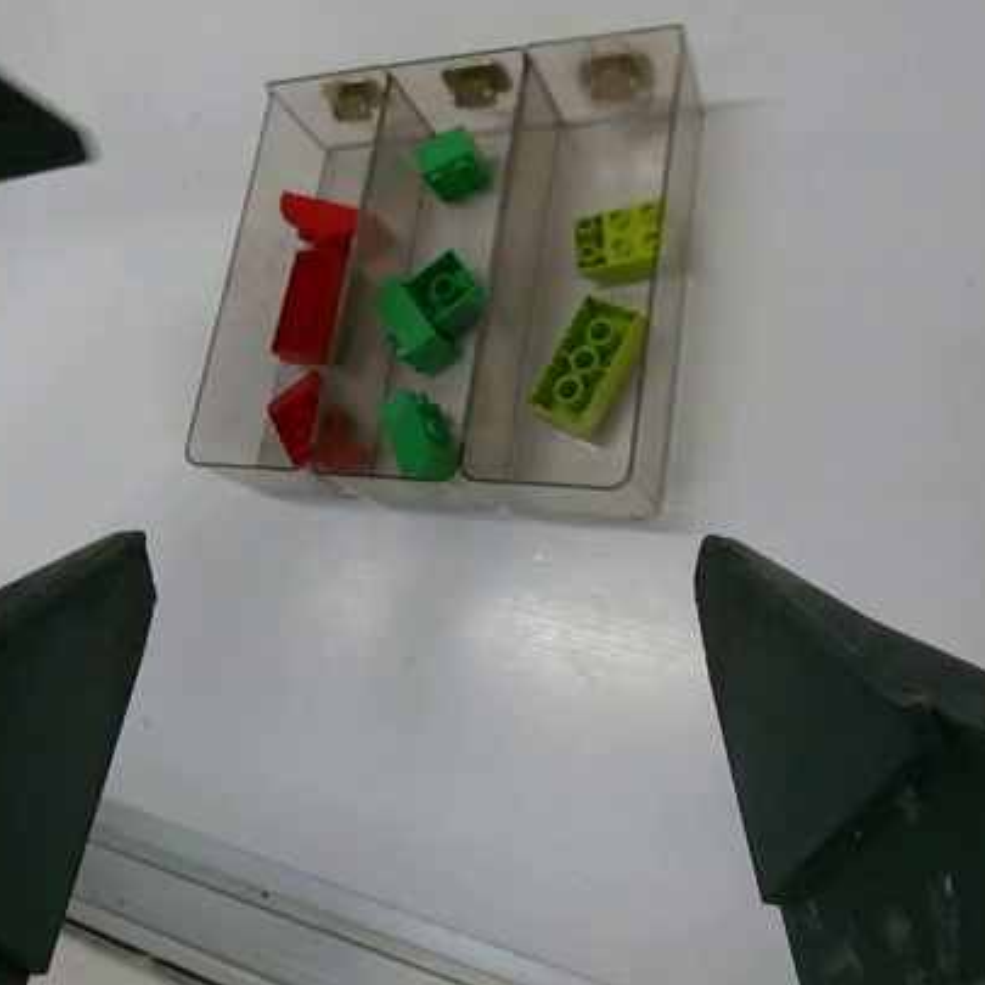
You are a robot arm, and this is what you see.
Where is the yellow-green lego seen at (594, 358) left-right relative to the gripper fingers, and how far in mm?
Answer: About 70 millimeters to the right.
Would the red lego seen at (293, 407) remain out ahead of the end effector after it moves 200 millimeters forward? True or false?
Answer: True
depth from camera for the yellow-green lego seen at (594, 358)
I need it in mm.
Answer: It's about 457 millimeters away.
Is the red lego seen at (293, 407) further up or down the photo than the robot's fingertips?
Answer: The red lego seen at (293, 407) is further up in the photo.
